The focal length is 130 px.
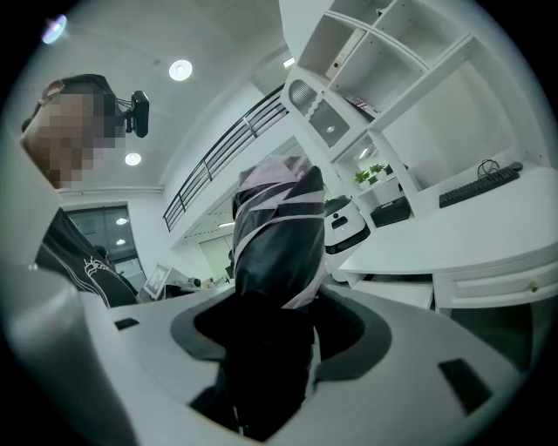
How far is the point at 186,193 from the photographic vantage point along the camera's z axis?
3366 millimetres

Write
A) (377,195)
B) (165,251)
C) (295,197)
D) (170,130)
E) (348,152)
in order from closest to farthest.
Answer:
1. (295,197)
2. (348,152)
3. (377,195)
4. (170,130)
5. (165,251)

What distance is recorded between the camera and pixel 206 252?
477.8cm

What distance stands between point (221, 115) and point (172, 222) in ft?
12.131

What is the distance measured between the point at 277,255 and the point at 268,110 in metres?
3.212

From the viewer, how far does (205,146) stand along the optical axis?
2.976 m

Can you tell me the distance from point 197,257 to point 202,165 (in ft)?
11.029

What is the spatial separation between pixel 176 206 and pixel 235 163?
2760mm

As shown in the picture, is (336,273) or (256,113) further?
(256,113)

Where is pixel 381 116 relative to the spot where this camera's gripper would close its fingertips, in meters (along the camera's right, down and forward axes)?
(0.456, -0.516, 0.289)

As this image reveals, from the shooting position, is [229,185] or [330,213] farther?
[229,185]

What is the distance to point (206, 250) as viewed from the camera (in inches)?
189.93

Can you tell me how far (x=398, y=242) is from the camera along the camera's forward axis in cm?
43.2

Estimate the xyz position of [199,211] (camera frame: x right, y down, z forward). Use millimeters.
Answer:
(-2024, -270, 3062)

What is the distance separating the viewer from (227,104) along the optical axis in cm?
264.8

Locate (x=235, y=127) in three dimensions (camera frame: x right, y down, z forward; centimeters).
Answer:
(-98.0, -215.4, 256.2)

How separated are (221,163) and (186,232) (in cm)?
230.5

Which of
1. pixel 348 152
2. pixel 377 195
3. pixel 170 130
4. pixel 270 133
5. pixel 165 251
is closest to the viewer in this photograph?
pixel 348 152

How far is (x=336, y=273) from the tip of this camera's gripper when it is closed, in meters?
1.416

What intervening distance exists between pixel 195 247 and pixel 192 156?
129.69 inches

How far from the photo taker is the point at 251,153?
7.628 feet

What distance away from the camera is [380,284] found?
0.450 meters

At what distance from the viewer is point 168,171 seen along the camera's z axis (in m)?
3.690

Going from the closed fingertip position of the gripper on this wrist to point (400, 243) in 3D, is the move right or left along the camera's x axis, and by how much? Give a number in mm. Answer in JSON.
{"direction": "right", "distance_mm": 498}

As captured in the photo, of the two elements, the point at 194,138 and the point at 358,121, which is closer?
the point at 358,121

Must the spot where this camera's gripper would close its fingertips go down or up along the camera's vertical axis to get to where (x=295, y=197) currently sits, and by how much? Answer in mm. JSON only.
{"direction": "up", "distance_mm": 70}

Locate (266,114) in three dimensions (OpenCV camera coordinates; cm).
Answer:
(-25.7, -221.8, 227.9)
